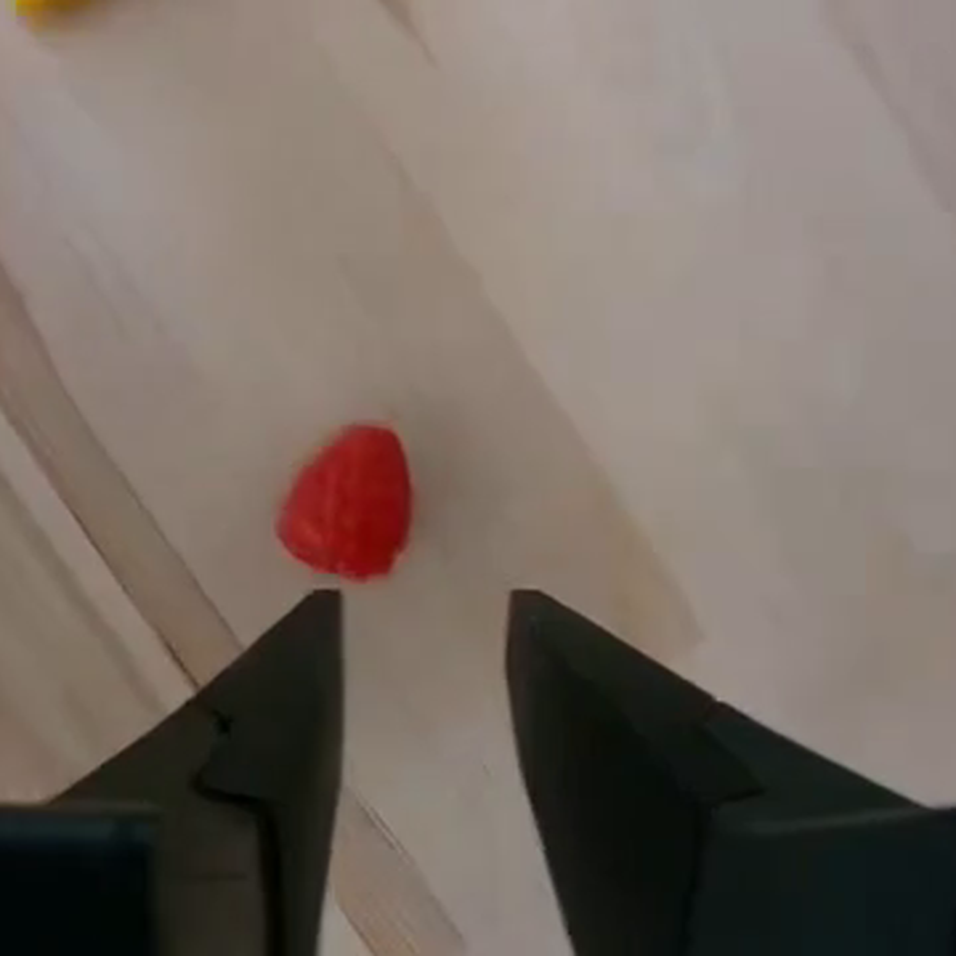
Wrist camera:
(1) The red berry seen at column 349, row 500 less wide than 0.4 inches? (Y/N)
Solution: N
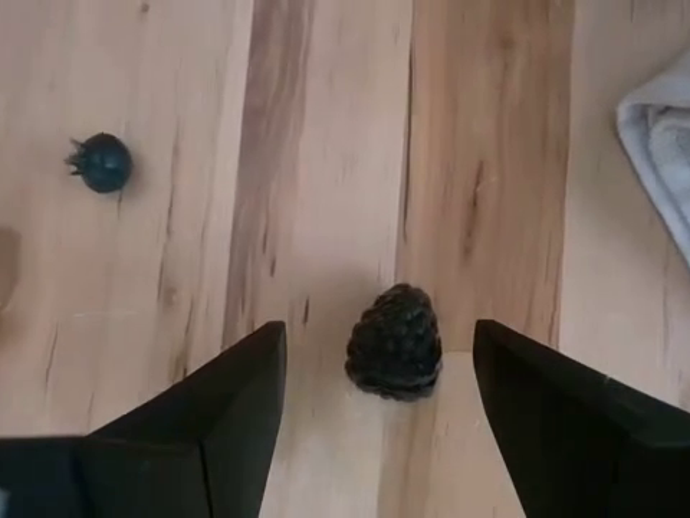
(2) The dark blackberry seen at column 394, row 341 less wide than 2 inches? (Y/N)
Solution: Y
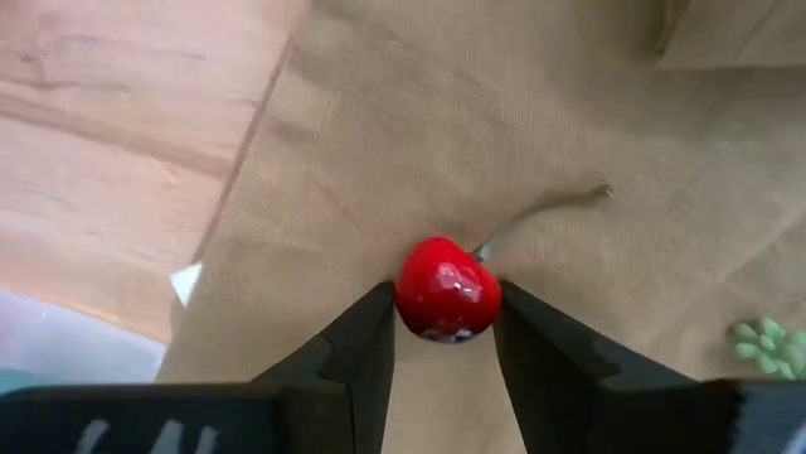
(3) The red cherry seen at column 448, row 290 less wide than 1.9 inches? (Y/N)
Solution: Y
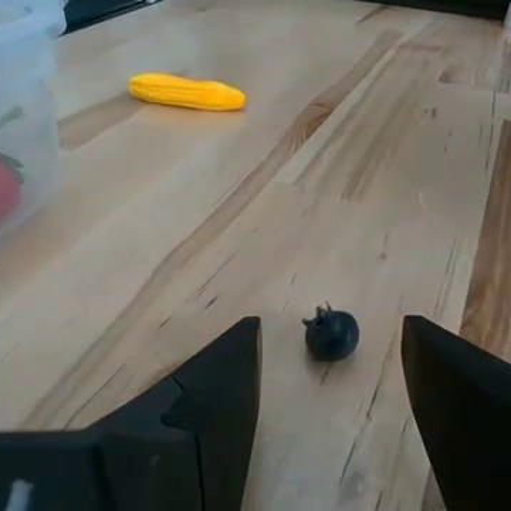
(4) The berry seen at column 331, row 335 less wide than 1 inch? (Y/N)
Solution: Y
